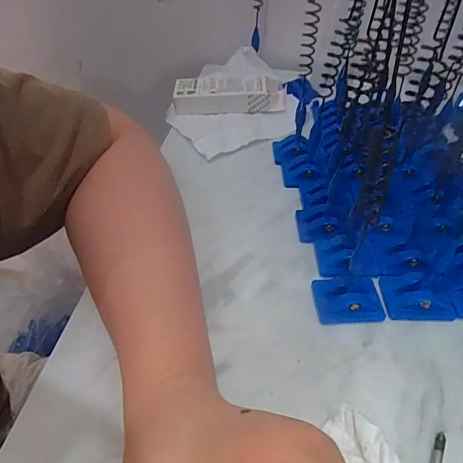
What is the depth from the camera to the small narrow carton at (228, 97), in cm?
46.4
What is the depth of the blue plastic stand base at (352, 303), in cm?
27.7
